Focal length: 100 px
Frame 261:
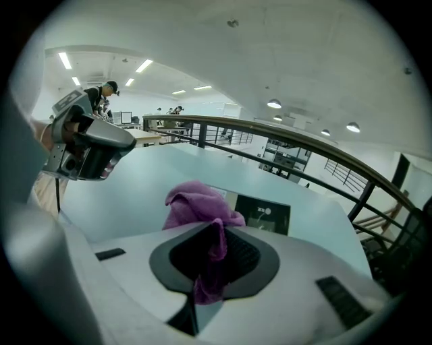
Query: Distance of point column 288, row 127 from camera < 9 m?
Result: Yes.
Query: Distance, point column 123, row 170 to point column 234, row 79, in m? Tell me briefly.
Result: Straight line: 3.78 m.
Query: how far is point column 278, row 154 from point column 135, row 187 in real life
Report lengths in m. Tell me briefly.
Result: About 7.37 m, straight-line.
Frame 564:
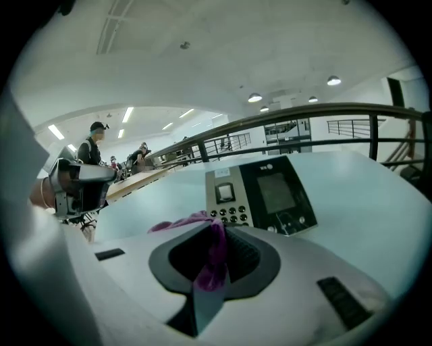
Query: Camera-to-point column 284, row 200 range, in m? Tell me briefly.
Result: 0.12 m, roughly.
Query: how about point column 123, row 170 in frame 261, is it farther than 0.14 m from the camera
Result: Yes.
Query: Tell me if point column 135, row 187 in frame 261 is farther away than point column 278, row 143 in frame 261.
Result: No.
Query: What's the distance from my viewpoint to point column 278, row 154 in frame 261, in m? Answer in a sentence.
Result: Its depth is about 6.13 m.
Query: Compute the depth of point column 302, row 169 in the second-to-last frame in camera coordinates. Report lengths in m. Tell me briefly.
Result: Estimated at 5.63 m.
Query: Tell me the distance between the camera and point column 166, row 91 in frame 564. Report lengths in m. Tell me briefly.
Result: Close to 1.96 m.
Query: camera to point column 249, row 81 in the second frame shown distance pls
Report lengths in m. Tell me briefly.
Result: Looks like 3.14 m.
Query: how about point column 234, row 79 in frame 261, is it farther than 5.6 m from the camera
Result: No.
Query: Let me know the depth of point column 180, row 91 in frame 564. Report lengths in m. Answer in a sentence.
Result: It's roughly 2.23 m from the lens.
